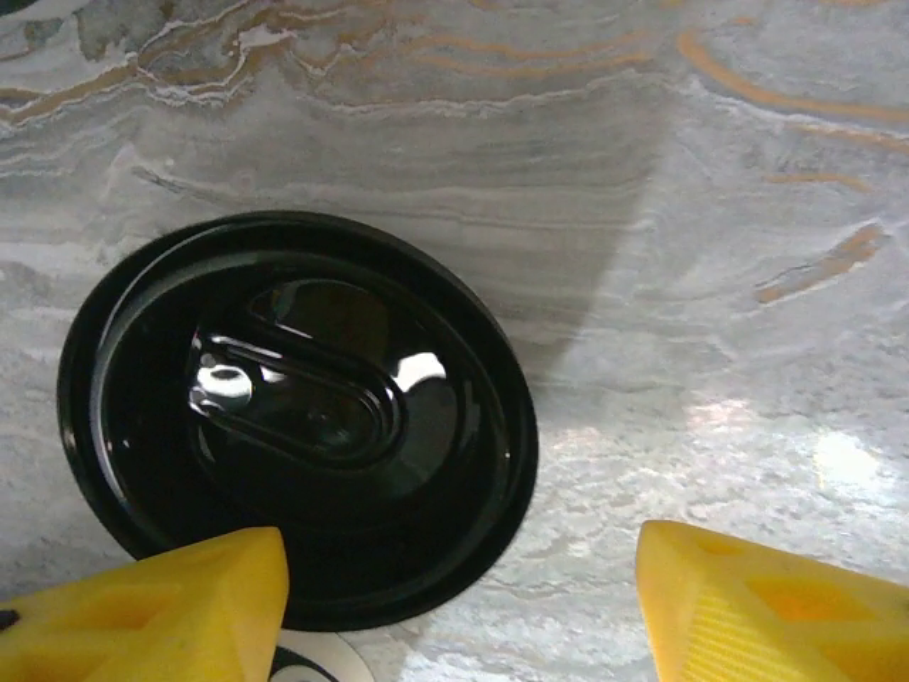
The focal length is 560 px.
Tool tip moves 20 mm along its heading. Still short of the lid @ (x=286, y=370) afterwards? Yes
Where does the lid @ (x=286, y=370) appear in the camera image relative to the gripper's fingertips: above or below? Above
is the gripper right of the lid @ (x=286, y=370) Yes
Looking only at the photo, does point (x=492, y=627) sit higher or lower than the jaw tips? Lower
